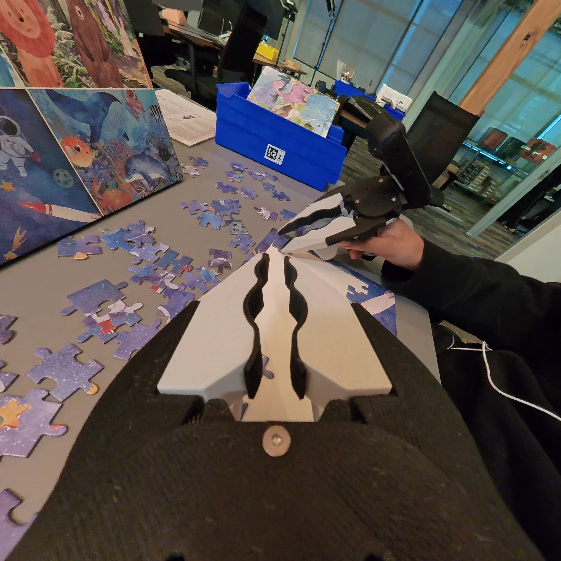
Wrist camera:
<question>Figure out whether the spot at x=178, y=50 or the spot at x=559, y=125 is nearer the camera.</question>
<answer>The spot at x=178, y=50 is the nearer one.</answer>
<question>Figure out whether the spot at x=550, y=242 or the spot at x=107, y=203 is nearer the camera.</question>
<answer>The spot at x=107, y=203 is the nearer one.</answer>
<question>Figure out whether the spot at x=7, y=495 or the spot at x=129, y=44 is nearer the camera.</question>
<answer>The spot at x=7, y=495 is the nearer one.</answer>
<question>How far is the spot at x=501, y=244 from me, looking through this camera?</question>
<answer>It's 11.9 feet away.</answer>
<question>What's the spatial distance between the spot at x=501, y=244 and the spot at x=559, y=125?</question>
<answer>Roughly 8.4 feet.</answer>
